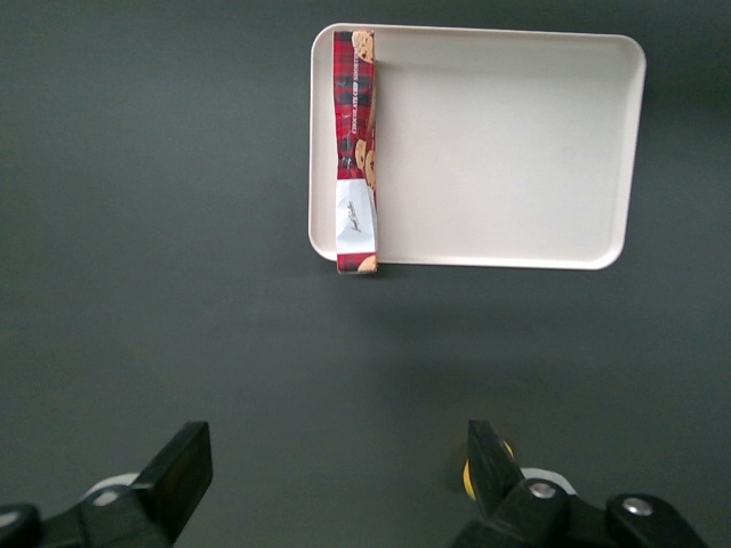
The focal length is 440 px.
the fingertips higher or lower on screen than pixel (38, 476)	higher
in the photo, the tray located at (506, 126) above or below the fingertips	above
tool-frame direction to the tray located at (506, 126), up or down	up
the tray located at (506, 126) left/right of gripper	right
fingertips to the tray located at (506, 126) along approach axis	34.9 centimeters
